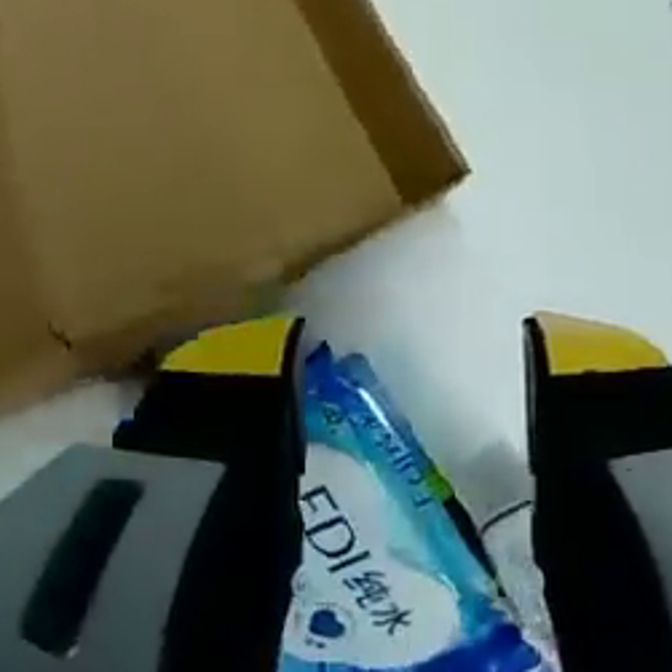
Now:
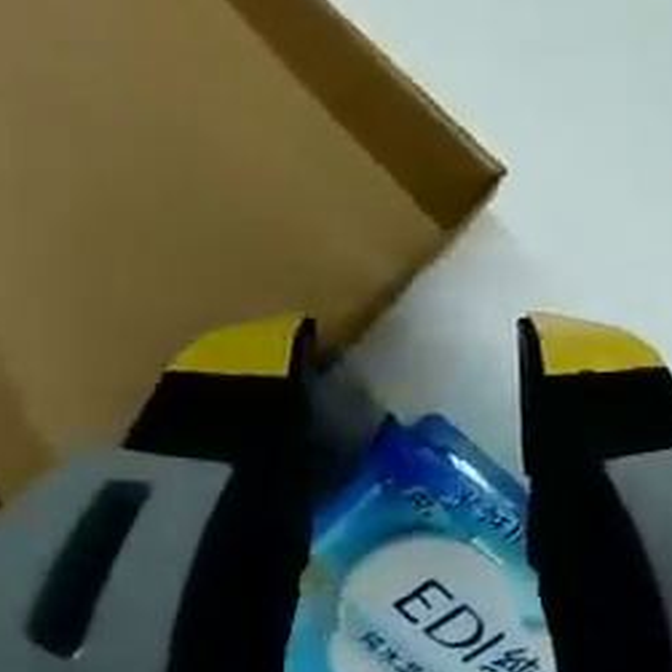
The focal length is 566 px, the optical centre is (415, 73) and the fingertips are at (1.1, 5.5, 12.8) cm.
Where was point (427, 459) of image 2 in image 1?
[343, 385]
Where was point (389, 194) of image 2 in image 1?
[370, 165]
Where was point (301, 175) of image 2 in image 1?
[306, 128]
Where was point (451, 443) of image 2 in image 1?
[364, 380]
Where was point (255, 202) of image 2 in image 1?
[265, 139]
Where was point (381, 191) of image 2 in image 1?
[364, 161]
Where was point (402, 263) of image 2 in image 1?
[363, 221]
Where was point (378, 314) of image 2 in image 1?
[329, 256]
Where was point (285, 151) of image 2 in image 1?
[294, 111]
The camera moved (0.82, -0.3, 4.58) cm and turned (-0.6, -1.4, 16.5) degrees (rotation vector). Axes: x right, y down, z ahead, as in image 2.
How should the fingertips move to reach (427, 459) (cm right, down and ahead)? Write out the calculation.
Match in image 1: (343, 385)
Lens distortion: too large to triangulate
Depth ≈ 14.2 cm
Right of the camera ≈ 0.4 cm
Down from the camera ≈ 11.7 cm
Offset = (right, down, depth) − fingertips = (0.4, 11.7, 14.2) − (1.1, 5.5, 12.8) = (-0.7, 6.2, 1.4) cm
Is that point where the fingertips would close? no
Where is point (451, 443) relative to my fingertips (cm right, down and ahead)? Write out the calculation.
Match in image 1: (364, 380)
Lens distortion: too large to triangulate
Depth ≈ 14.9 cm
Right of the camera ≈ 1.1 cm
Down from the camera ≈ 11.5 cm
Offset = (right, down, depth) − fingertips = (1.1, 11.5, 14.9) − (1.1, 5.5, 12.8) = (0.0, 6.0, 2.1) cm
Is that point where the fingertips would close? no
